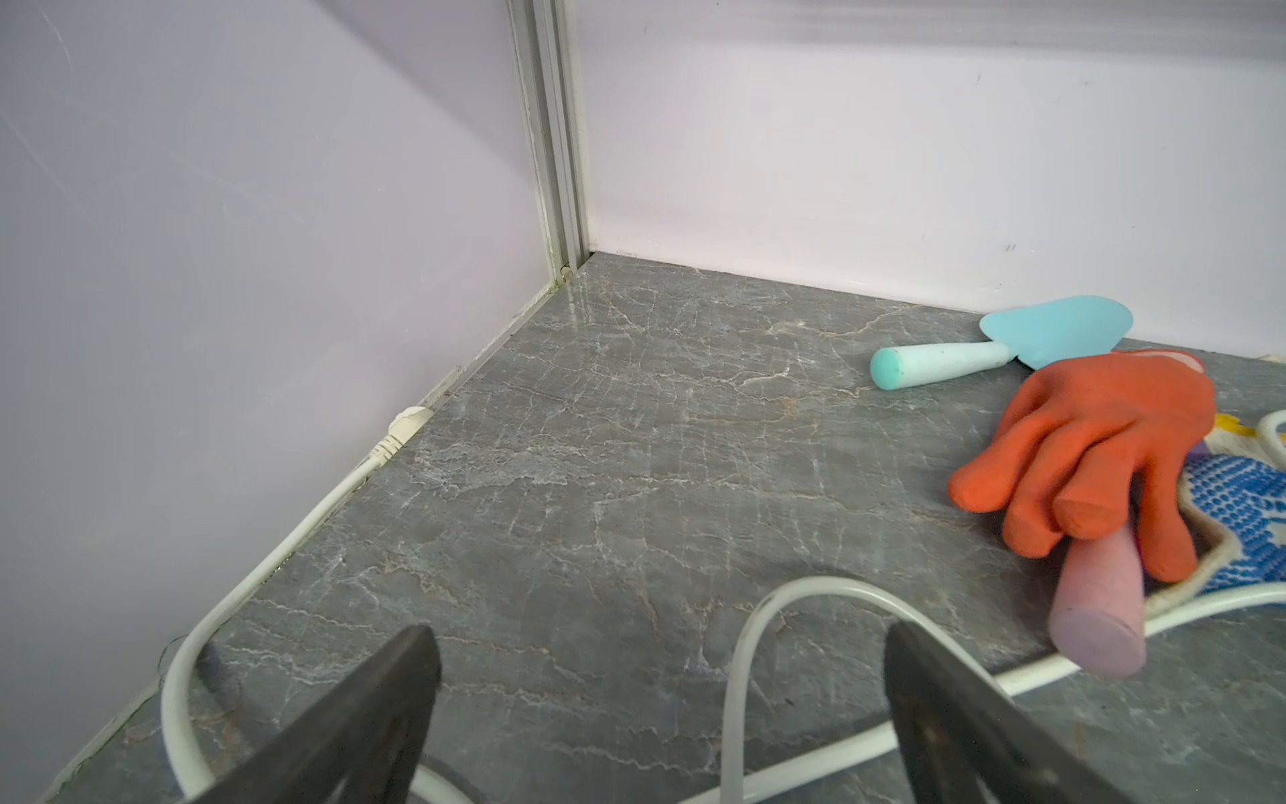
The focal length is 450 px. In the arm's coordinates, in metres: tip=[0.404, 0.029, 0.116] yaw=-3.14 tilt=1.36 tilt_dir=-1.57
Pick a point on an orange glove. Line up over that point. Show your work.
Orange glove: at (1114, 446)
Spot straight below the gripper: (652, 797)
Offset right in the picture: about 0.215 m
Offset up in the picture: about 0.105 m
Picture right, in the arm's axes = (cos(yaw), sin(yaw)) = (cos(-3.14), sin(-3.14)) = (-1.000, -0.002)
Picture up, in the arm's axes = (-sin(yaw), cos(yaw)) = (0.002, -1.000)
Move = offset right * picture right + offset up * picture up = 0.215 * (-1.000, -0.002) + 0.105 * (0.002, -1.000) = (-0.215, -0.105) m
New position = tip + move = (0.404, 0.029) + (-0.215, -0.105) = (0.189, -0.076) m
Distance to move = sqrt((-0.215)^2 + (-0.105)^2) = 0.239 m
Already lined up (within 0.02 m)? 0.239 >= 0.02, so no
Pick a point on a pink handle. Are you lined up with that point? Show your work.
Pink handle: at (1099, 612)
Spot straight below the gripper: (652, 797)
Offset right in the picture: about 0.161 m
Offset up in the picture: about 0.037 m
Picture right, in the arm's axes = (cos(yaw), sin(yaw)) = (cos(-3.14), sin(-3.14)) = (-1.000, -0.002)
Picture up, in the arm's axes = (-sin(yaw), cos(yaw)) = (0.002, -1.000)
Move = offset right * picture right + offset up * picture up = 0.161 * (-1.000, -0.002) + 0.037 * (0.002, -1.000) = (-0.161, -0.037) m
New position = tip + move = (0.404, 0.029) + (-0.161, -0.037) = (0.243, -0.008) m
Distance to move = sqrt((-0.161)^2 + (-0.037)^2) = 0.165 m
Lined up (within 0.02 m)? 0.165 >= 0.02, so no
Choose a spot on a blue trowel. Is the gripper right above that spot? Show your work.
Blue trowel: at (1043, 333)
Spot straight below the gripper: (652, 797)
Offset right in the picture: about 0.282 m
Offset up in the picture: about 0.233 m
Picture right, in the arm's axes = (cos(yaw), sin(yaw)) = (cos(-3.14), sin(-3.14)) = (-1.000, -0.002)
Picture up, in the arm's axes = (-sin(yaw), cos(yaw)) = (0.002, -1.000)
Move = offset right * picture right + offset up * picture up = 0.282 * (-1.000, -0.002) + 0.233 * (0.002, -1.000) = (-0.282, -0.234) m
New position = tip + move = (0.404, 0.029) + (-0.282, -0.234) = (0.122, -0.205) m
Distance to move = sqrt((-0.282)^2 + (-0.234)^2) = 0.366 m
Lined up (within 0.02 m)? 0.366 >= 0.02, so no
